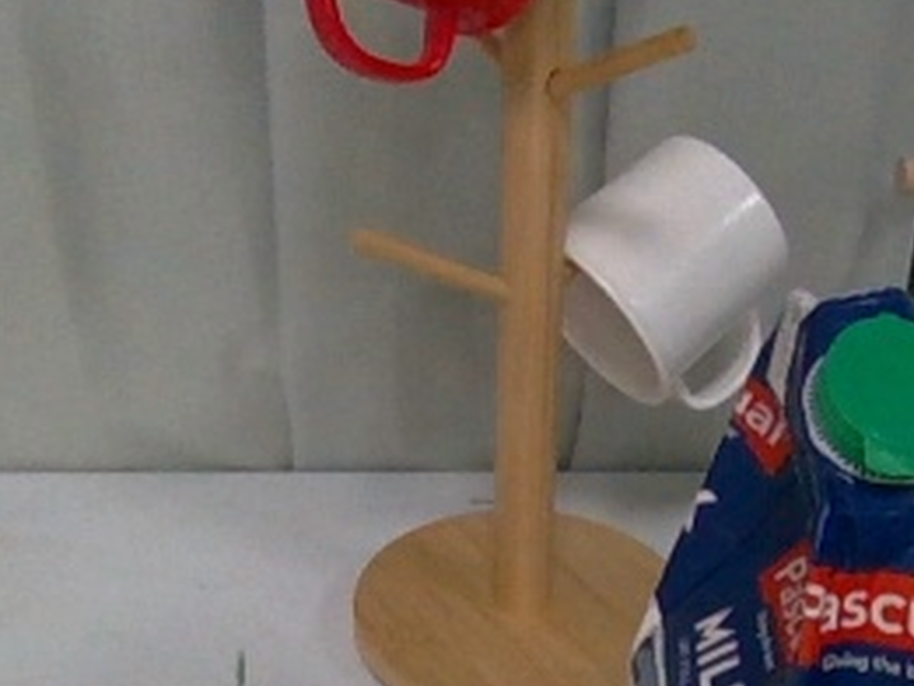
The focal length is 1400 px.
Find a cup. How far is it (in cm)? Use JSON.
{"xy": [677, 253], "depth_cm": 46.2}
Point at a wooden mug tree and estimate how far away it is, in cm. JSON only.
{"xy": [499, 621], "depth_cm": 52.2}
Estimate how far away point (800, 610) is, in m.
0.289
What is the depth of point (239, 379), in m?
0.594
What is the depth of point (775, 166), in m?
0.535
